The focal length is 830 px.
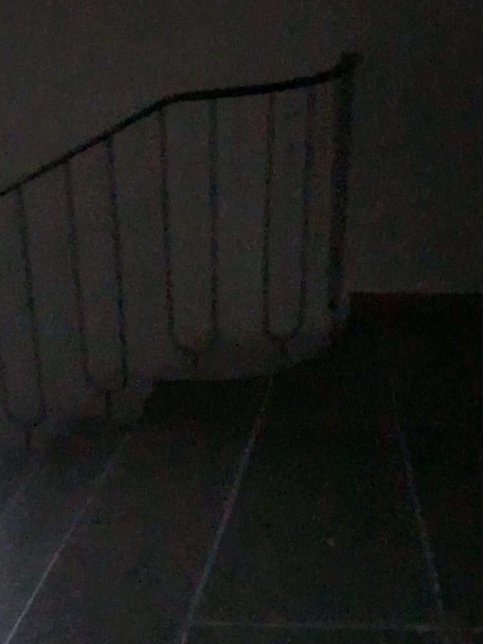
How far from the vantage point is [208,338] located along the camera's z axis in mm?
3044

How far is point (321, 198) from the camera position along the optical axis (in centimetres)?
286

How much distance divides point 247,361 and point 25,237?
0.92 meters

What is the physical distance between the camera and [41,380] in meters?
3.23

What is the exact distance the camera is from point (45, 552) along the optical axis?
2155mm

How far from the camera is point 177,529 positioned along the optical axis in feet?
6.75

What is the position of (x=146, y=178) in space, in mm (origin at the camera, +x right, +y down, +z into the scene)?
(-325, -490, 2829)

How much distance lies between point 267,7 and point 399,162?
677mm

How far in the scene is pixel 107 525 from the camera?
2.07 metres

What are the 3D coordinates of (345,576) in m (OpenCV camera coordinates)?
(0.23, 0.57, 1.92)

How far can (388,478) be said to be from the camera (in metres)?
2.21

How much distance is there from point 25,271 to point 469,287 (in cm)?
161

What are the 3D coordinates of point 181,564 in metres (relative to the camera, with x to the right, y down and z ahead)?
(-0.14, 0.56, 1.95)

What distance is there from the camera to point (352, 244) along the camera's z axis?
295cm

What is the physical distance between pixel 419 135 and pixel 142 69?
935 millimetres

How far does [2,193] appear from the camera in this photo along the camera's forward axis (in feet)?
9.54

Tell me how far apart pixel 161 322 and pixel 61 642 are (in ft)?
4.81

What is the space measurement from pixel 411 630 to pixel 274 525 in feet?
1.39
